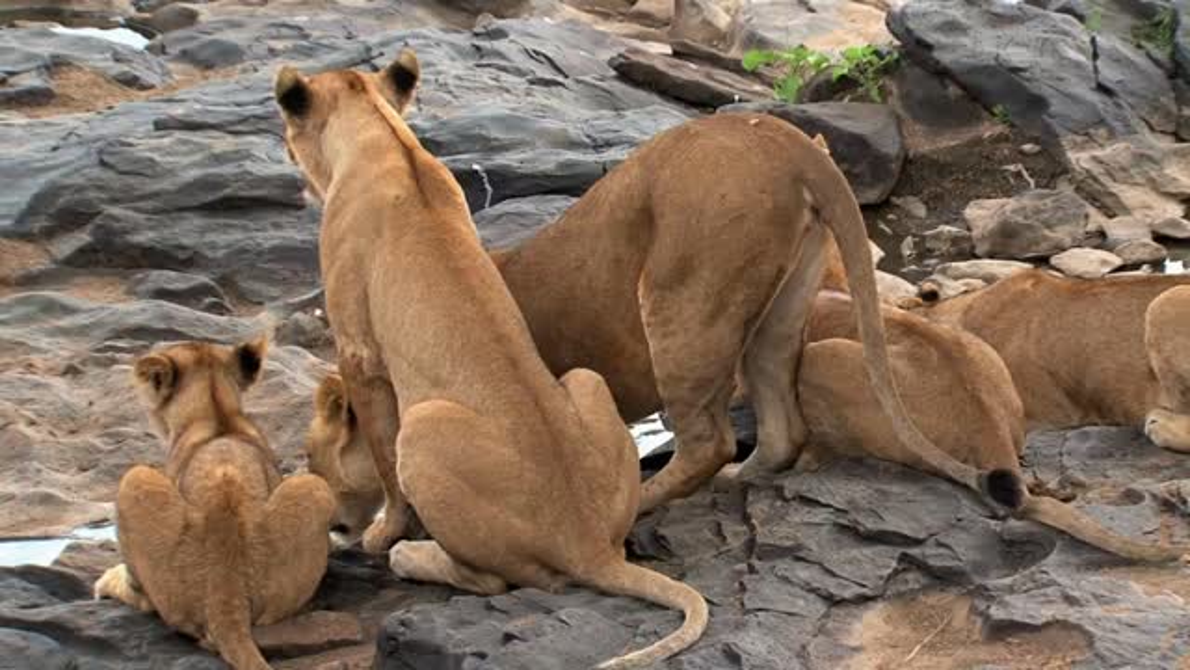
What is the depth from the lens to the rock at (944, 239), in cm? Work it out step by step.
Edges: (922, 241), (972, 241)
True size across the view ≈ 35.0 cm
Size in the image = 972 - 922 = 50 px
Focal length ≈ 2050 px
Depth = focal length · true size / size in the image = 2050 · 35.0 / 50 = 1435.0 cm
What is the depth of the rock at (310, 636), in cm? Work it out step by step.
Edges: (256, 644), (361, 621)
True size across the view ≈ 36.1 cm
Size in the image = √((361 - 256)² + (644 - 621)²) = 107 px
Depth = focal length · true size / size in the image = 2050 · 36.1 / 107 = 691.6 cm
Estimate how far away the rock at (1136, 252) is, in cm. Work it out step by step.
Edges: (1115, 254), (1166, 249)
True size across the view ≈ 35.0 cm
Size in the image = √((1166 - 1115)² + (254 - 249)²) = 51 px
Depth = focal length · true size / size in the image = 2050 · 35.0 / 51 = 1406.9 cm
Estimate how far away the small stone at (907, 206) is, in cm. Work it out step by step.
Edges: (890, 200), (928, 210)
True size across the view ≈ 28.9 cm
Size in the image = √((928 - 890)² + (210 - 200)²) = 39 px
Depth = focal length · true size / size in the image = 2050 · 28.9 / 39 = 1519.1 cm
